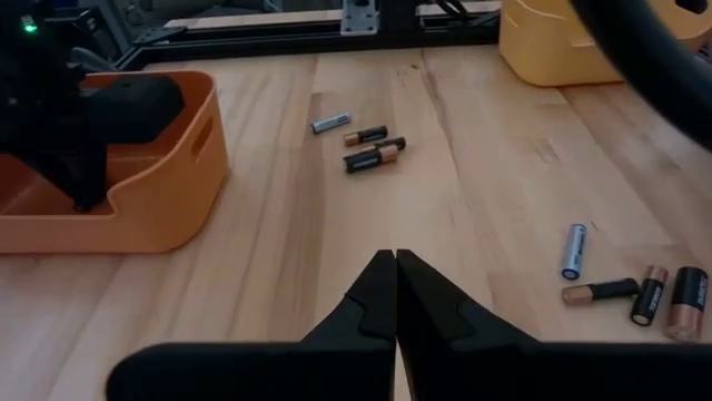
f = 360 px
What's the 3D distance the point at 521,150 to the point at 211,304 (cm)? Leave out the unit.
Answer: 28.2
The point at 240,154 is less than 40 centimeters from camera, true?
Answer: Yes.
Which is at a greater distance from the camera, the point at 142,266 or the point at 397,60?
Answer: point at 397,60
